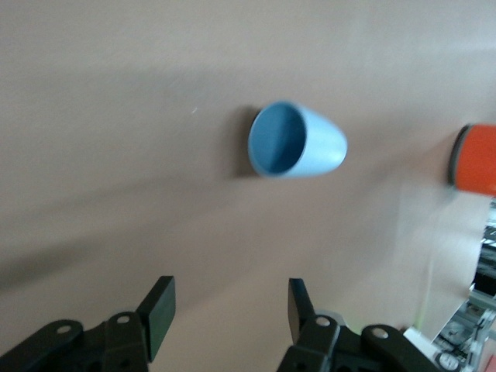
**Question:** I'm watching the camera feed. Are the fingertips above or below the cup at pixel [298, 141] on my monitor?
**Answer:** Below

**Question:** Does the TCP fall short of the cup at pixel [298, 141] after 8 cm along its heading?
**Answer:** Yes

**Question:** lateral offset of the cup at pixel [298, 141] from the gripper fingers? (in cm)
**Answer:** Right by 6.0 cm

